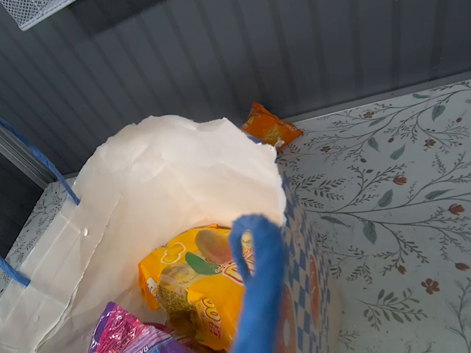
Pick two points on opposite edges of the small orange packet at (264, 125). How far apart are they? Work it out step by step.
True size ≈ 9.4 cm
Edge pixels: (248, 116), (291, 141)
Size in pixels = √((291 − 248)² + (141 − 116)²) = 50 px
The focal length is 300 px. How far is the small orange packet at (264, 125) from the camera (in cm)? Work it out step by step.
Distance = focal length × true size ÷ size in pixels = 300 × 9.4 ÷ 50 = 56.4 cm
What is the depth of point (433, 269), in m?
0.349
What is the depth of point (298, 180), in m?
0.510
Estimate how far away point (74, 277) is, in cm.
26.7
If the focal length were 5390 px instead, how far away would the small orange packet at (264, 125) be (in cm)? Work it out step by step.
Distance = focal length × true size ÷ size in pixels = 5390 × 9.4 ÷ 50 = 1013.3 cm
